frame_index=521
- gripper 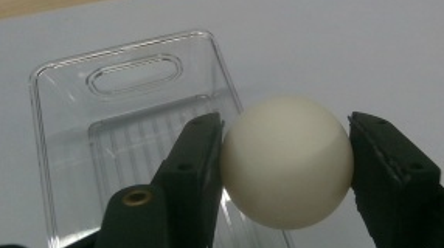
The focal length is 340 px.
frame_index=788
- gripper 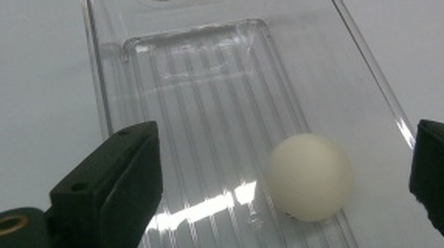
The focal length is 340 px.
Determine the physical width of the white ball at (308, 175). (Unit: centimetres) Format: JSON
{"answer_cm": 3.9}
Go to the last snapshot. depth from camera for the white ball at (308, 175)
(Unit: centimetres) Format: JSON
{"answer_cm": 14.4}
